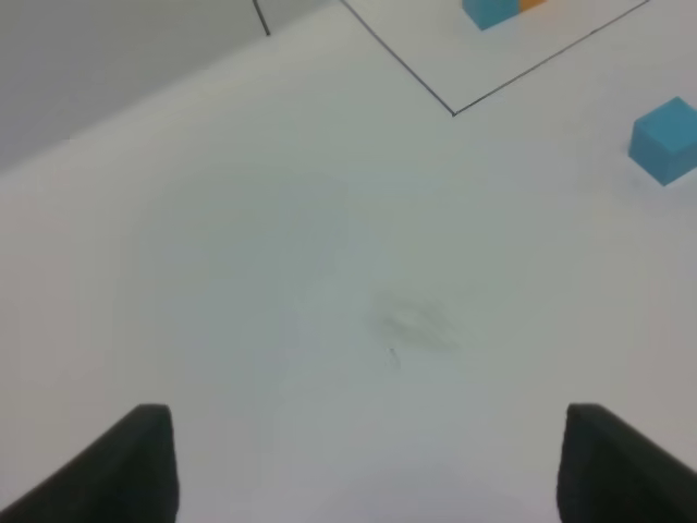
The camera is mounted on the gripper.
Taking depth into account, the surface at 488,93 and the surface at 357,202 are 15.3 cm apart.
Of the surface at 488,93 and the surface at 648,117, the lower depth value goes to the surface at 648,117.
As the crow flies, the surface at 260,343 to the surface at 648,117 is 33.9 cm.
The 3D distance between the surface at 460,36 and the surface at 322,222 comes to 23.2 cm.
